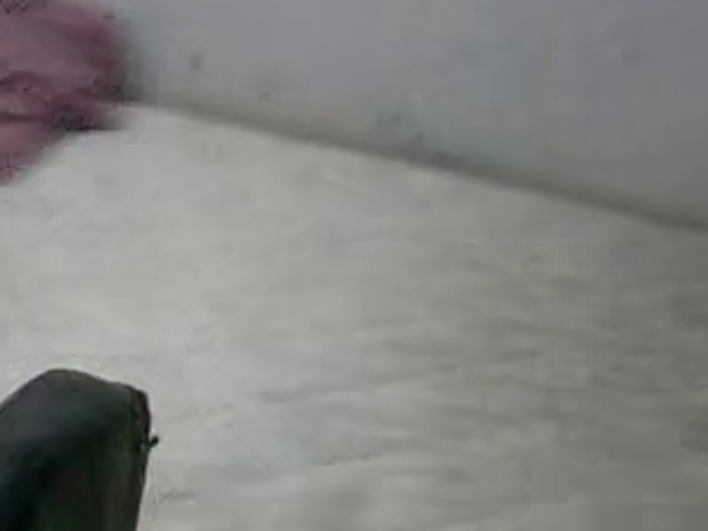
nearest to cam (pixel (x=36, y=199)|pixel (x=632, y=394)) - Pixel (x=632, y=394).
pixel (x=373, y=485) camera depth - 28.7 inches.
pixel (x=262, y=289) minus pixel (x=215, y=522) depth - 12.6 inches.
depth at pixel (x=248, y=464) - 28.7 inches.
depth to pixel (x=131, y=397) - 3.9 inches.
